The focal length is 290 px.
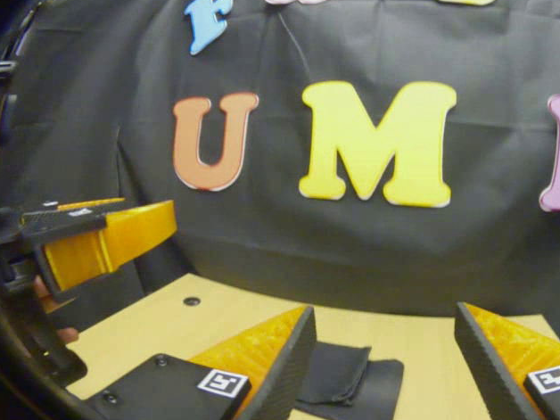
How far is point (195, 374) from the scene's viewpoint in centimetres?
8.3

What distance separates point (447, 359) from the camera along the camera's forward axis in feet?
1.541

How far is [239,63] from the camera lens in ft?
2.395

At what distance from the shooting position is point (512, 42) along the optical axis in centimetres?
40.2

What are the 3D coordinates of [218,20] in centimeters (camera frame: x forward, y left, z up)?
(74.7, 27.4, 67.5)

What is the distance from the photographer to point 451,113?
1.685 feet

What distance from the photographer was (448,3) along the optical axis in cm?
46.2

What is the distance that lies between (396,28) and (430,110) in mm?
274

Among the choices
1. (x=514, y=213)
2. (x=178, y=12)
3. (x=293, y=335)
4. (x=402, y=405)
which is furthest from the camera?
(x=178, y=12)

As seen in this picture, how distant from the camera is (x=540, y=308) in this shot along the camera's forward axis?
49.8 centimetres

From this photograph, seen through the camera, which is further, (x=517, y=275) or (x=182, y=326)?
(x=182, y=326)

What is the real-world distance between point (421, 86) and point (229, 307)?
2.753ft

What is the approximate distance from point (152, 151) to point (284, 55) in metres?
0.572

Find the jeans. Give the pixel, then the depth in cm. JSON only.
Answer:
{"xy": [350, 387], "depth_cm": 44.3}

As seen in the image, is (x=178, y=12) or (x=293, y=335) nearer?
(x=293, y=335)

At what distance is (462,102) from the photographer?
49.8 centimetres

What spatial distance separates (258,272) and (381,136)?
0.550 metres

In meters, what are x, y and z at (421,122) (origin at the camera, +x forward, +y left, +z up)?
(0.548, -0.302, 0.222)
